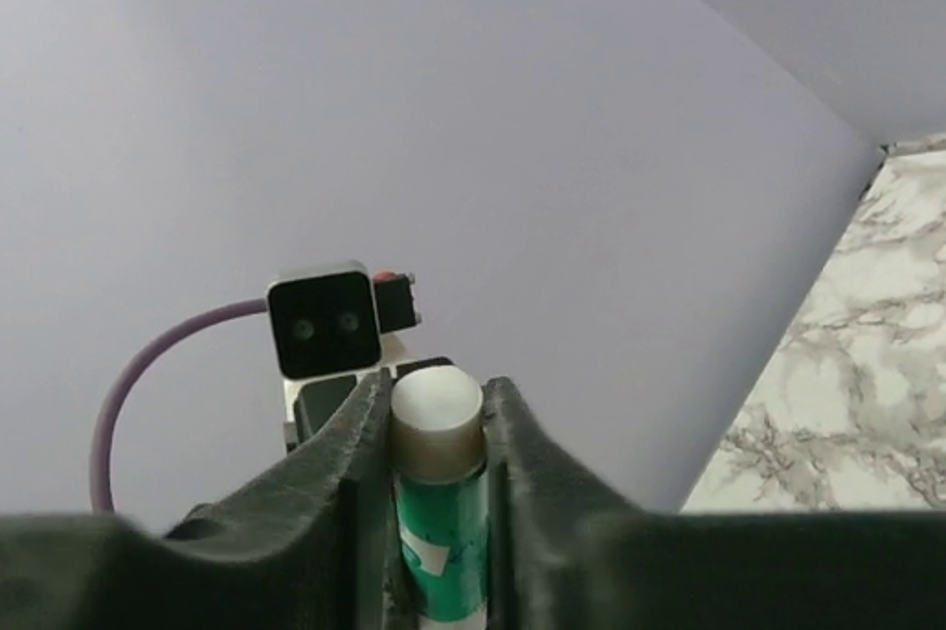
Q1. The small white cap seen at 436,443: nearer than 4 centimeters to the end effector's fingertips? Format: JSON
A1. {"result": true}

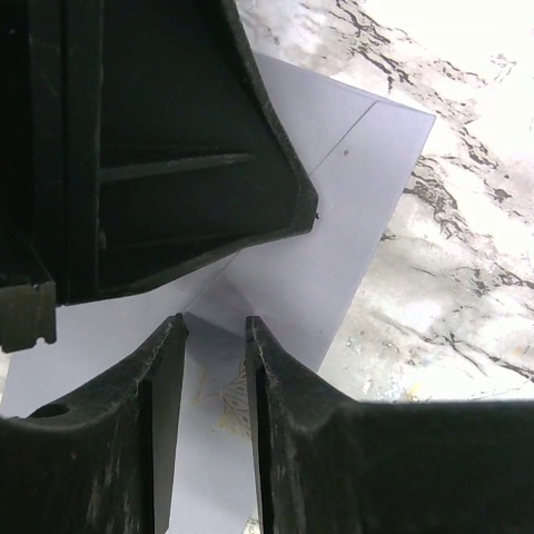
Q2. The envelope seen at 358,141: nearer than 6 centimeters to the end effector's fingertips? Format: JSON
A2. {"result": false}

